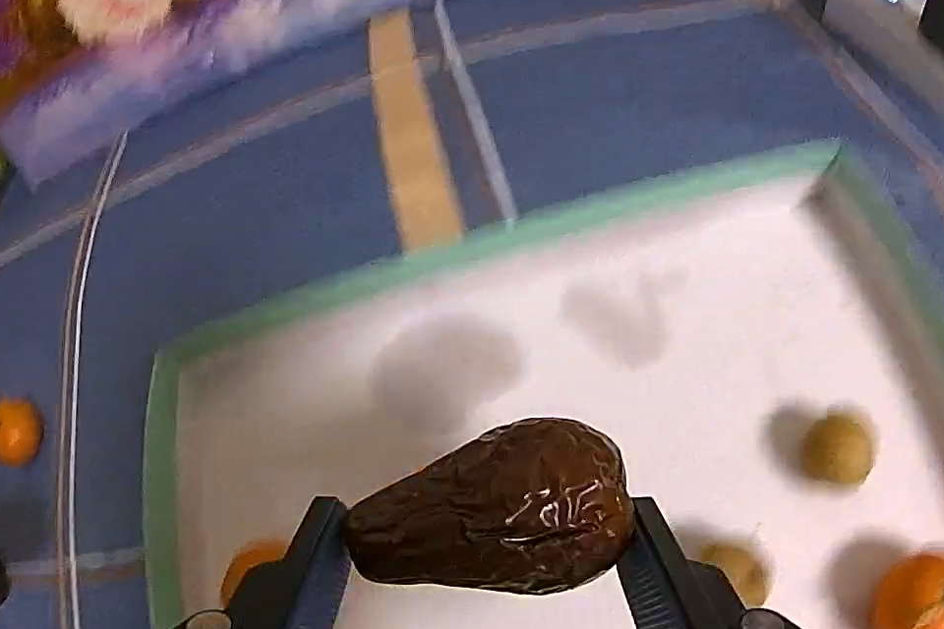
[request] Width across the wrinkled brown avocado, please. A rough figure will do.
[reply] 3 cm
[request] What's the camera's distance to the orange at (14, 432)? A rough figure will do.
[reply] 24 cm
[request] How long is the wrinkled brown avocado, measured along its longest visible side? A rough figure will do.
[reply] 5 cm
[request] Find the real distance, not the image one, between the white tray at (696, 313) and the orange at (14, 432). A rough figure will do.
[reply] 32 cm
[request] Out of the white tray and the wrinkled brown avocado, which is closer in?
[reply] the wrinkled brown avocado
